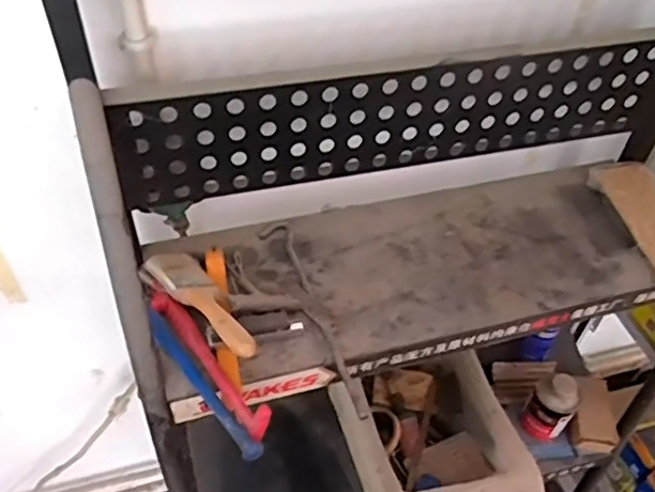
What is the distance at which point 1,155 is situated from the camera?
677mm

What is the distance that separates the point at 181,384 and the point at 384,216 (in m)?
0.329

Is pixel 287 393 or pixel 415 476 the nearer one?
pixel 287 393

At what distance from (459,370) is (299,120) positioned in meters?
0.540

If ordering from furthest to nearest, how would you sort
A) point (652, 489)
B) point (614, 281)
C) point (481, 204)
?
point (652, 489)
point (481, 204)
point (614, 281)

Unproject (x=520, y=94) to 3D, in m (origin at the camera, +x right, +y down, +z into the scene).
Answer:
(0.212, -0.166, 0.710)

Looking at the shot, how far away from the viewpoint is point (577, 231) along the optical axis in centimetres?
77.7

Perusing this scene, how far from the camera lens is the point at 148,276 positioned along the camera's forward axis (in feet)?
2.227

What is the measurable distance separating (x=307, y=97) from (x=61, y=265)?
1.310 ft

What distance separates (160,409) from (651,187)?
0.644m

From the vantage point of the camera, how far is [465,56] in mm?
664

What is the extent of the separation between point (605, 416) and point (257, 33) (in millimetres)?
724

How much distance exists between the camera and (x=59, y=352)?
3.005ft

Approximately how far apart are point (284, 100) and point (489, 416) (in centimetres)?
56.6

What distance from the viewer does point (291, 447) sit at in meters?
0.953

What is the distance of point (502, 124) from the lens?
738 millimetres

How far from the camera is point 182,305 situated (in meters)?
0.640

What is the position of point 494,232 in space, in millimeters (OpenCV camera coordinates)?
(203, -16, 773)

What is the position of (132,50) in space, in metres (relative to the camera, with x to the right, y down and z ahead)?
(-0.189, -0.188, 0.629)

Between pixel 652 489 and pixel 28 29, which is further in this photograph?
pixel 652 489

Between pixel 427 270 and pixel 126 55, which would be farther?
pixel 427 270

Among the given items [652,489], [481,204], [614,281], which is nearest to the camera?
[614,281]

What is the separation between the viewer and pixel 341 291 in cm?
69.5
